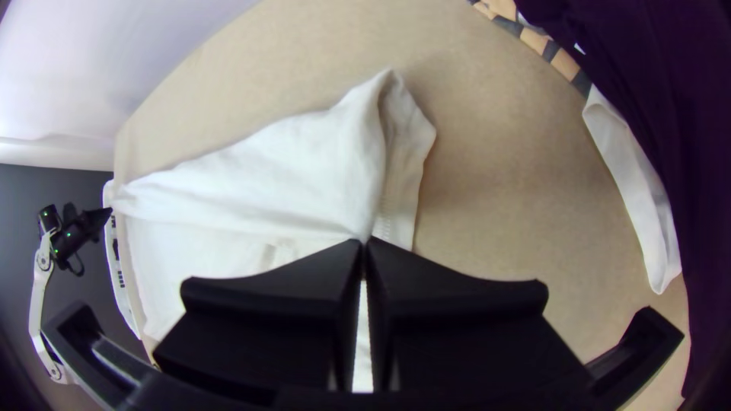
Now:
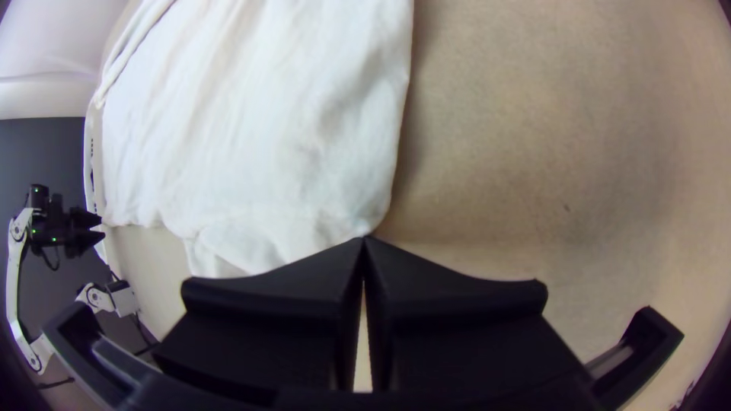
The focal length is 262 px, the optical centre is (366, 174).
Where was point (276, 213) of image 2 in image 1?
out of view
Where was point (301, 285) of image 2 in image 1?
on the gripper
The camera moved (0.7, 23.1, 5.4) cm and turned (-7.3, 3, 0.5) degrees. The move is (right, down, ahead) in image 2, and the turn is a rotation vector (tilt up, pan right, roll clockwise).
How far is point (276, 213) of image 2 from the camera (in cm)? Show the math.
In image 1: out of view, so can't triangulate
Depth by eye ≈ 13.3 cm
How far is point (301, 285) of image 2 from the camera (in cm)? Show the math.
In image 1: it moves with the camera, so can't triangulate
Depth by eye ≈ 5.1 cm
